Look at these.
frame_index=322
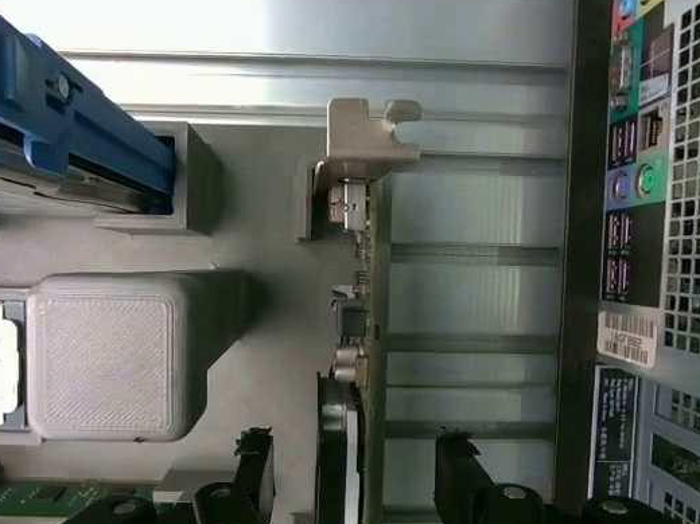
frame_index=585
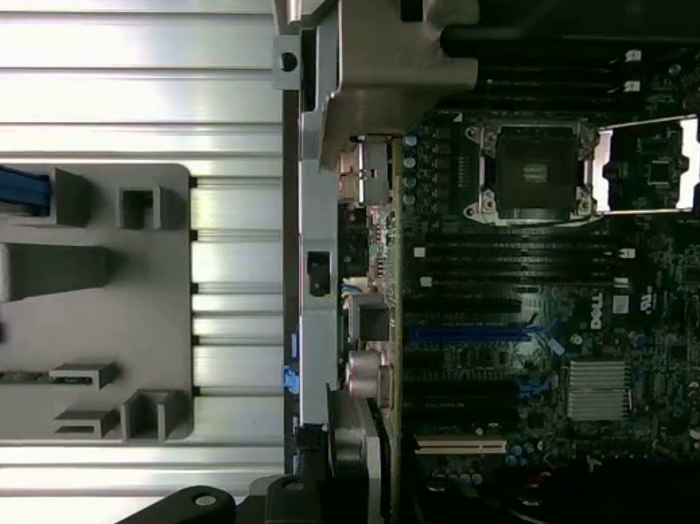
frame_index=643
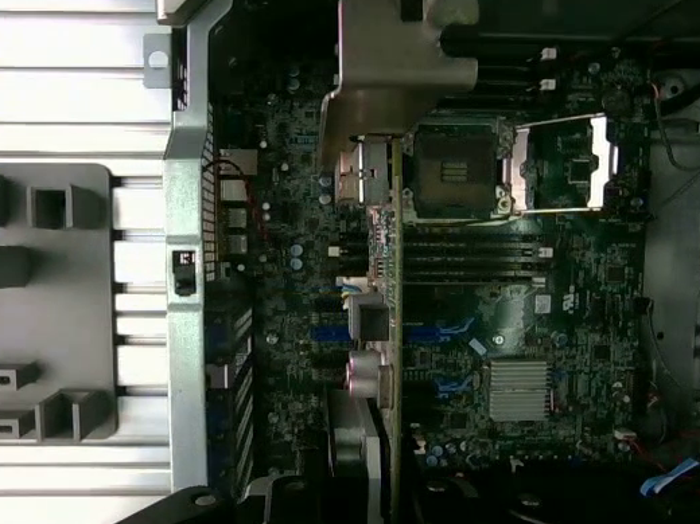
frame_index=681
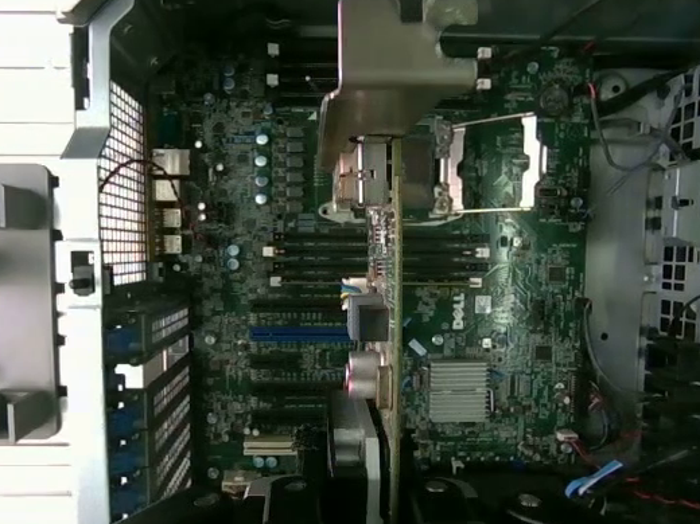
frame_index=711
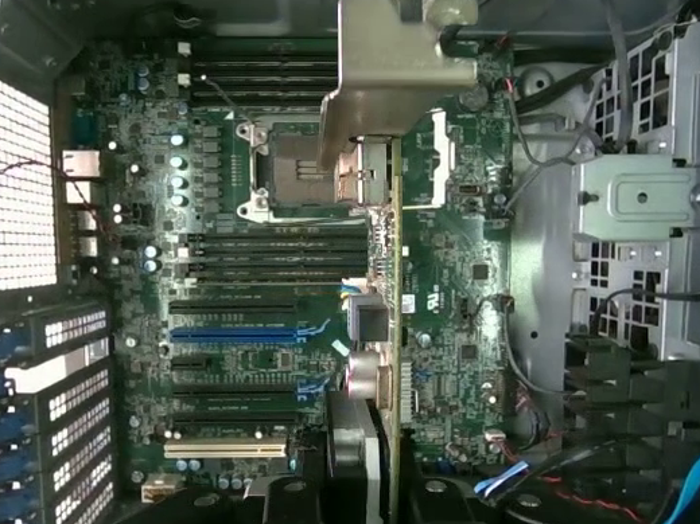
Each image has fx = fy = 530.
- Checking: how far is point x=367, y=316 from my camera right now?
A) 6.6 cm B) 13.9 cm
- B
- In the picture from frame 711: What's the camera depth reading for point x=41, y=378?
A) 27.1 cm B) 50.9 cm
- A
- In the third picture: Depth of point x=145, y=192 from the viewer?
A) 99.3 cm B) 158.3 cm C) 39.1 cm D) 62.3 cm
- C
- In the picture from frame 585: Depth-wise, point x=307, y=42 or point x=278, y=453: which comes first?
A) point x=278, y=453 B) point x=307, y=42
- B
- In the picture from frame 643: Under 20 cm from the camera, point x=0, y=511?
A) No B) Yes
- A
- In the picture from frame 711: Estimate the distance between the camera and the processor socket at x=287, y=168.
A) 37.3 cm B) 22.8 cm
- A
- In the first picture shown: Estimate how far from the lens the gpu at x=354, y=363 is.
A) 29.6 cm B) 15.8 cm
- B
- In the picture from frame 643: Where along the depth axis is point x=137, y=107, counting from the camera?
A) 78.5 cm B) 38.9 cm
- B
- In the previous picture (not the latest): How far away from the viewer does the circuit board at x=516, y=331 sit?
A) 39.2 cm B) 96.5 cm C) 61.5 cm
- A
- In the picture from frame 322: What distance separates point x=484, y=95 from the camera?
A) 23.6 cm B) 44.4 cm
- A
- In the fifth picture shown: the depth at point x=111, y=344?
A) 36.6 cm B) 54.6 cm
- A
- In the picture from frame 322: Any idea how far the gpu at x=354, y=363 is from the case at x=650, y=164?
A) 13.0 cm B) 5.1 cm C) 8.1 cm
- A
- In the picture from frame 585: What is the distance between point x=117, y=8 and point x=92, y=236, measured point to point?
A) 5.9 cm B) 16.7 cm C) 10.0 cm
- B
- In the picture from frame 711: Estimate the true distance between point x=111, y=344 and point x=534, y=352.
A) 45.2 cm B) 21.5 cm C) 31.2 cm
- C
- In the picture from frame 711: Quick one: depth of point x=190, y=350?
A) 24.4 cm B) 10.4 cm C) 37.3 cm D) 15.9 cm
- C
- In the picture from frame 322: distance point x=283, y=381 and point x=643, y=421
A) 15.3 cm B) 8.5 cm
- A
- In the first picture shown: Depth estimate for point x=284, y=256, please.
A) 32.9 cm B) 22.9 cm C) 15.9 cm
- B
